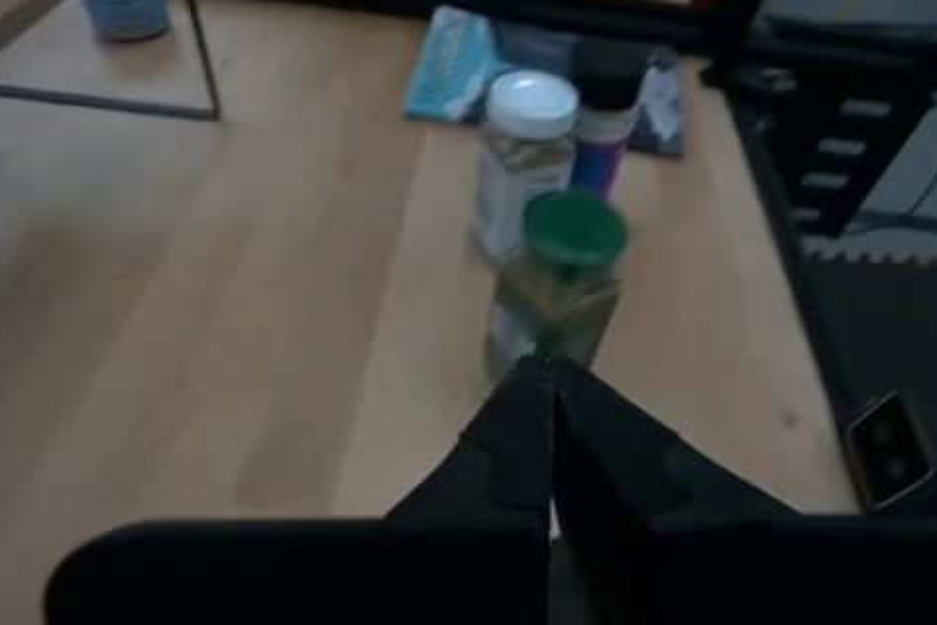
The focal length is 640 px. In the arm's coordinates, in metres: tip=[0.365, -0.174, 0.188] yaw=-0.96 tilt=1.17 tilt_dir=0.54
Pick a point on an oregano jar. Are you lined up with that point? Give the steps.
Oregano jar: at (552, 282)
Going straight down, the gripper lands: below the picture
Offset right in the picture ≈ 0.026 m
Offset up in the picture ≈ 0.120 m
Picture right, in the arm's axes = (cos(yaw), sin(yaw)) = (cos(-0.96), sin(-0.96)) = (0.574, -0.819)
Picture up, in the arm's axes = (-sin(yaw), cos(yaw)) = (0.819, 0.574)
Move = offset right × picture right + offset up × picture up = 0.026 × (0.574, -0.819) + 0.120 × (0.819, 0.574) = (0.113, 0.048) m
Goal = tip + move = (0.365, -0.174) + (0.113, 0.048) = (0.478, -0.126) m
Distance to move = √(0.113² + 0.048²) = 0.123 m
Lined up (within 0.02 m)? 0.123 ≥ 0.02, so no
